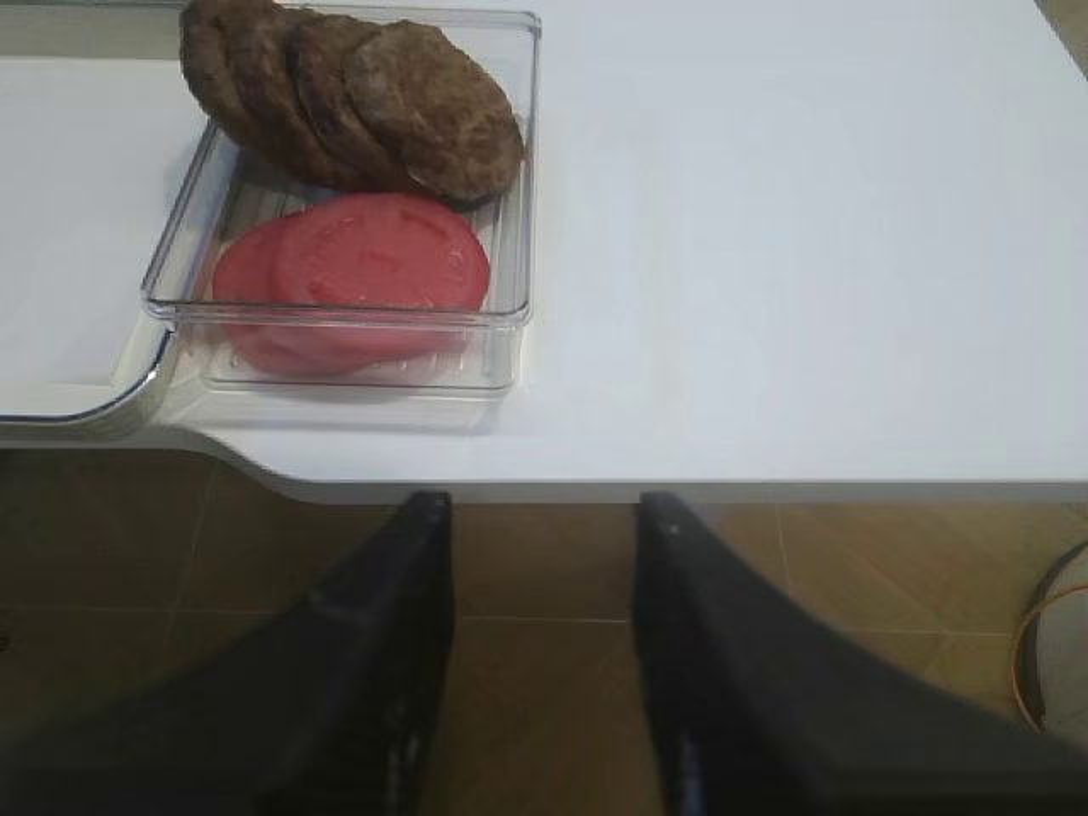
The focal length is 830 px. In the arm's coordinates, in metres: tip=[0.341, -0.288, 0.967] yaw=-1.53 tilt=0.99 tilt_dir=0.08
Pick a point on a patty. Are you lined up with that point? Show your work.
Patty: at (420, 94)
Spot straight below the gripper: (567, 766)
Gap right in the image ≈ -0.060 m
Gap up in the image ≈ 0.258 m
Image right, in the arm's axes = (cos(yaw), sin(yaw)) = (cos(-1.53), sin(-1.53)) = (0.041, -0.999)
Image up, in the arm's axes = (-sin(yaw), cos(yaw)) = (0.999, 0.041)
Move = gap right * image right + gap up * image up = -0.060 * (0.041, -0.999) + 0.258 * (0.999, 0.041) = (0.255, 0.071) m
New position = tip + move = (0.341, -0.288) + (0.255, 0.071) = (0.596, -0.217) m
Length of the move = sqrt(0.255^2 + 0.071^2) = 0.265 m
Lined up (within 0.02 m)? 0.265 >= 0.02, so no
